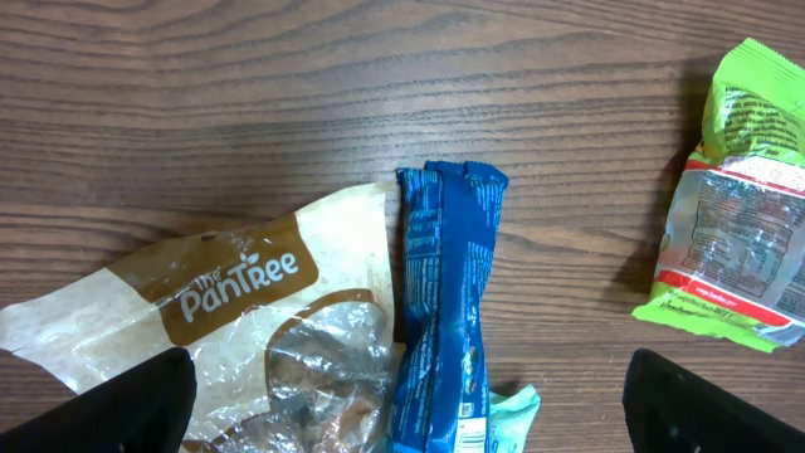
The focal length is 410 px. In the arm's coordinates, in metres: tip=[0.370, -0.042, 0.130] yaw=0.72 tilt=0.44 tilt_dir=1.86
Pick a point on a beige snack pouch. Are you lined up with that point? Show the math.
Beige snack pouch: pixel (264, 296)
Going straight down, the gripper lands at: (359, 284)
Offset right in the picture ≈ -0.044 m
Offset up in the picture ≈ -0.002 m
Picture right, in the arm's axes = (cos(yaw), sin(yaw)) = (cos(0.72), sin(0.72)) = (0.752, 0.659)
Picture up, in the arm's axes = (-sin(yaw), cos(yaw)) = (-0.659, 0.752)
Move = offset right × picture right + offset up × picture up = -0.044 × (0.752, 0.659) + (-0.002) × (-0.659, 0.752) = (-0.032, -0.030) m
New position = tip + move = (0.370, -0.042) + (-0.032, -0.030) = (0.338, -0.072) m
Length of the move = √((-0.032)² + (-0.030)²) = 0.044 m
Lined up (within 0.02 m)? 0.044 ≥ 0.02, so no
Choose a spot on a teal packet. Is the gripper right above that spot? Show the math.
Teal packet: pixel (512, 410)
Going straight down, the gripper lands at: (359, 284)
Offset right in the picture ≈ 0.089 m
Offset up in the picture ≈ -0.079 m
Picture right, in the arm's axes = (cos(yaw), sin(yaw)) = (cos(0.72), sin(0.72)) = (0.752, 0.659)
Picture up, in the arm's axes = (-sin(yaw), cos(yaw)) = (-0.659, 0.752)
Move = offset right × picture right + offset up × picture up = 0.089 × (0.752, 0.659) + (-0.079) × (-0.659, 0.752) = (0.119, -0.001) m
New position = tip + move = (0.370, -0.042) + (0.119, -0.001) = (0.489, -0.043) m
Length of the move = √(0.119² + (-0.001)²) = 0.119 m
Lined up (within 0.02 m)? 0.119 ≥ 0.02, so no
